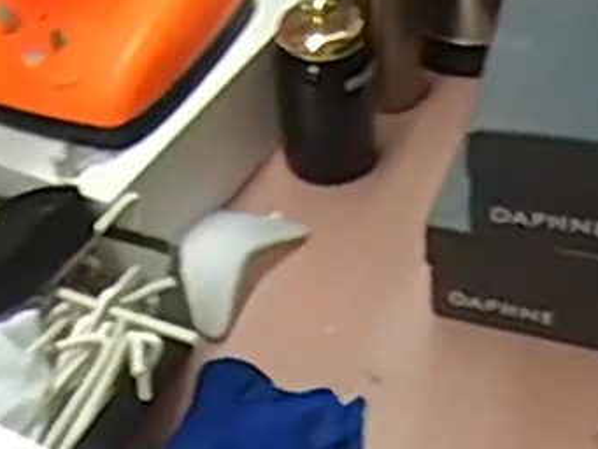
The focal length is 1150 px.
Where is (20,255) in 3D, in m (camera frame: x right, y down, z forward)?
(-0.174, 0.019, 0.721)

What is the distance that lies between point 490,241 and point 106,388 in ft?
0.872

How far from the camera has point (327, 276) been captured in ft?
2.881

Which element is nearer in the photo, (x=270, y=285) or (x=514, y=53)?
(x=514, y=53)

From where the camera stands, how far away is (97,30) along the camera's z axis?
0.819 m

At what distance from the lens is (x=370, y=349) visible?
811 mm

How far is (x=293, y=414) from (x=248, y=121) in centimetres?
26.8

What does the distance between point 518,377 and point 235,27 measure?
1.135 feet

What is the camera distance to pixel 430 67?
3.322 feet

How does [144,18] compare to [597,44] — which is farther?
[144,18]

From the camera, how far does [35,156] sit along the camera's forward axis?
2.704 feet

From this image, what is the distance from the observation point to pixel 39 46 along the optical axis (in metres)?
0.822

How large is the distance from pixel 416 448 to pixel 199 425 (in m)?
0.142

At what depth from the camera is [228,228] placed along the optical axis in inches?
35.64

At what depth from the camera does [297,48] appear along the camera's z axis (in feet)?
2.819

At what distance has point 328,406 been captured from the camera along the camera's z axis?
2.450 feet

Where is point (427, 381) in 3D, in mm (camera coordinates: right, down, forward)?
(87, 107, 791)

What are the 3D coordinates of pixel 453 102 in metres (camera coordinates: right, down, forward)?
(0.134, -0.106, 0.999)

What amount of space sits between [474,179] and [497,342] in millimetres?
145

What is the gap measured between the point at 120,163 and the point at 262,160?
0.147 metres

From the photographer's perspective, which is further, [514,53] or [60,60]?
[60,60]
